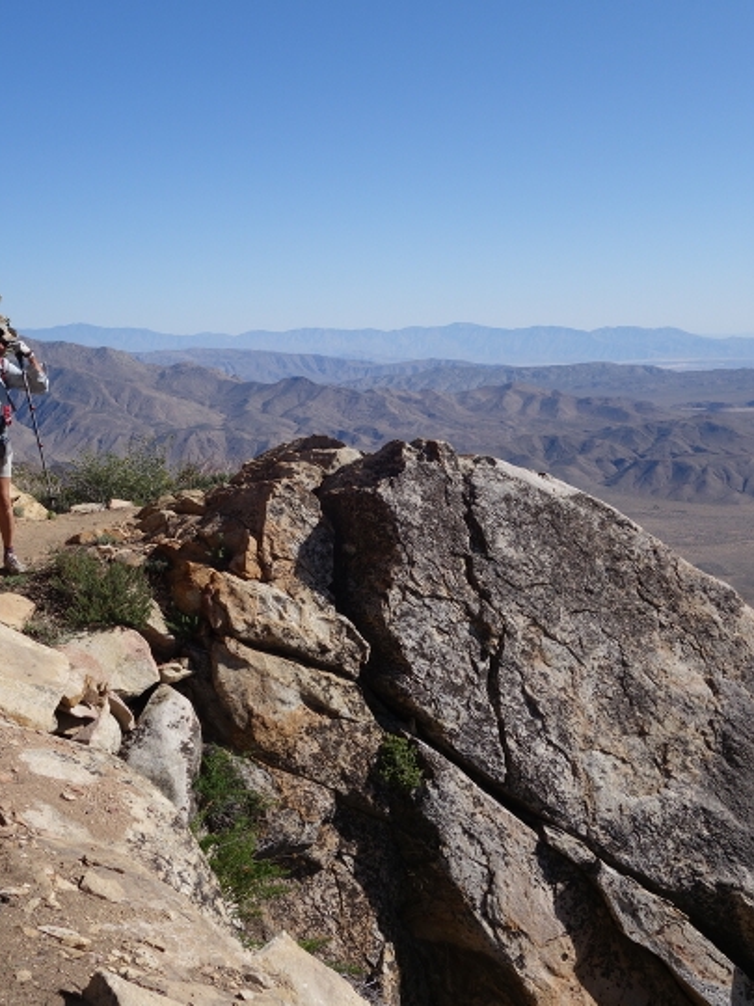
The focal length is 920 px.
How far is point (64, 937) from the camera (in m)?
4.71
